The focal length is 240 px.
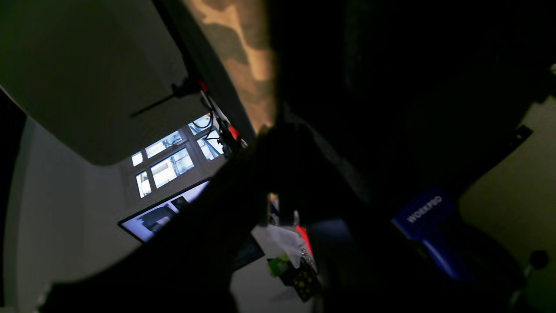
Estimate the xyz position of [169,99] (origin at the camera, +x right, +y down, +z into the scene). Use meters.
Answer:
(-0.375, -0.198, 0.780)

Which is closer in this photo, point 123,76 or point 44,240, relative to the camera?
point 123,76

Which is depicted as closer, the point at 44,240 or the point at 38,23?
the point at 38,23

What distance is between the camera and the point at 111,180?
8.178 feet

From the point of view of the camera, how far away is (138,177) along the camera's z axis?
2592 millimetres

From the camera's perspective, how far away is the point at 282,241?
57.5 centimetres

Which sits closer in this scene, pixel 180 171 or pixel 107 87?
pixel 107 87

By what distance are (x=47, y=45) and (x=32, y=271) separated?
6.150ft

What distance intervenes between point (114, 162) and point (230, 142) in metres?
0.466

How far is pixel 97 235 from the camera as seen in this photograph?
2.021m

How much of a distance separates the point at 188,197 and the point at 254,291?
1.233 metres

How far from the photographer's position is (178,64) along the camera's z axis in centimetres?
73.2

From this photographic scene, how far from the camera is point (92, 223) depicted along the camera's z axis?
6.800 feet

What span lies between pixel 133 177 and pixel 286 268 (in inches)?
96.08

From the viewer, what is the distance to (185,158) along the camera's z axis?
2.677 meters

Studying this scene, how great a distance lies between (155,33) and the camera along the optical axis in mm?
660

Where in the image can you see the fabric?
[243,56]

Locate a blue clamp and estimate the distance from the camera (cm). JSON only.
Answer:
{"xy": [427, 226], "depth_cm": 21.4}

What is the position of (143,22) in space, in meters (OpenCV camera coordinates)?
(-0.378, -0.370, 0.634)
